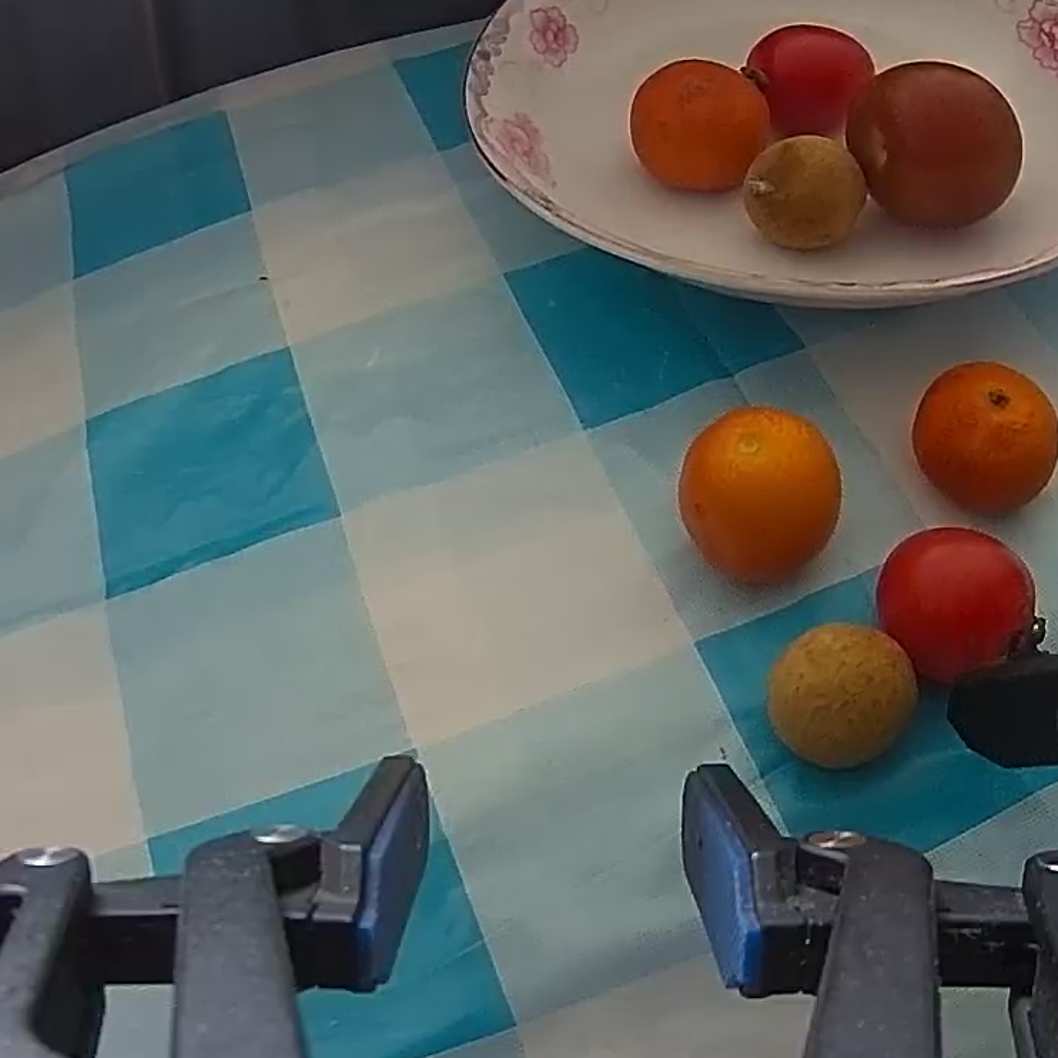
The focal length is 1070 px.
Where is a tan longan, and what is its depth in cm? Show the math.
Location: (841, 695)
Opposite edges: (787, 748), (894, 642)
Size in the image = sqrt((894 - 787)^2 + (748 - 642)^2) = 151 px
Real size ≈ 2.6 cm
Distance = focal length * real size / size in the image = 1070 * 2.6 / 151 = 18.4 cm
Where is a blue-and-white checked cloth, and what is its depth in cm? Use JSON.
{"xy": [201, 461], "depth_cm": 23.5}
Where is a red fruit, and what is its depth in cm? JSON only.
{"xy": [956, 602], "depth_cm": 17.5}
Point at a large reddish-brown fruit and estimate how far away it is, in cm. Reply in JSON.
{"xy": [936, 143], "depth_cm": 21.8}
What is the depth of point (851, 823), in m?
0.176
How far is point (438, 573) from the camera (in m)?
0.213
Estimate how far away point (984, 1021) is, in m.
0.151
